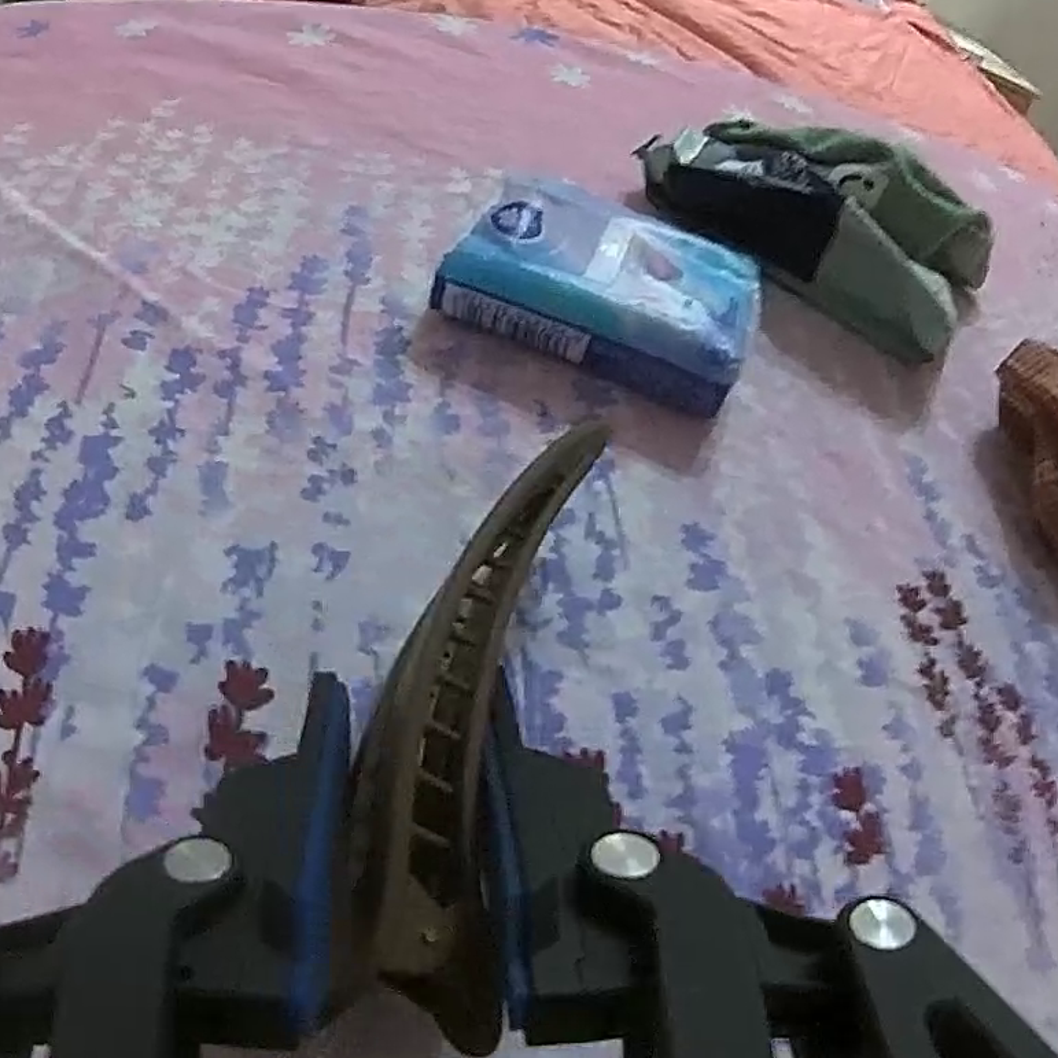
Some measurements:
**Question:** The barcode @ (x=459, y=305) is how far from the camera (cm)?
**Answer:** 19.5

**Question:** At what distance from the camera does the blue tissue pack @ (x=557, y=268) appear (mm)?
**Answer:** 188

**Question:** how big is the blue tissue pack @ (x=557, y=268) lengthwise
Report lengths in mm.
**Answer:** 72

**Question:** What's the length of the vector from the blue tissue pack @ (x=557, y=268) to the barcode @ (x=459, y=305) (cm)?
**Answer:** 2.5

